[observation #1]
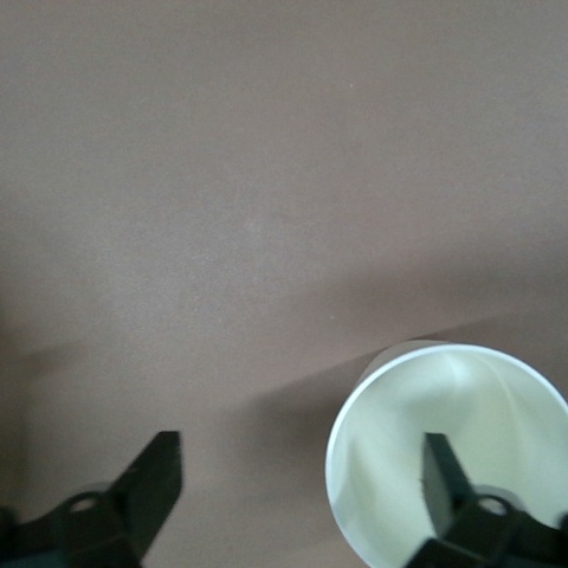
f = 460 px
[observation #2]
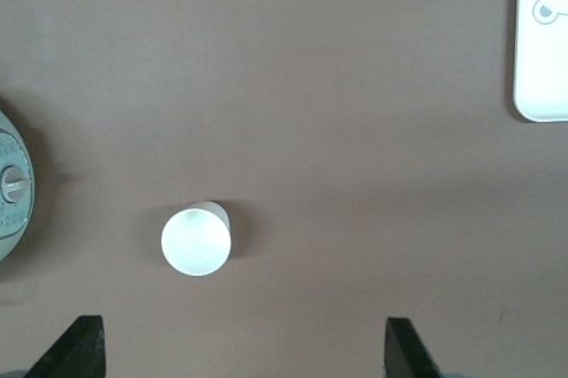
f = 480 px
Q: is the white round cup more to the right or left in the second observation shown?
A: left
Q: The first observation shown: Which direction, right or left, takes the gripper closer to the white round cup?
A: right
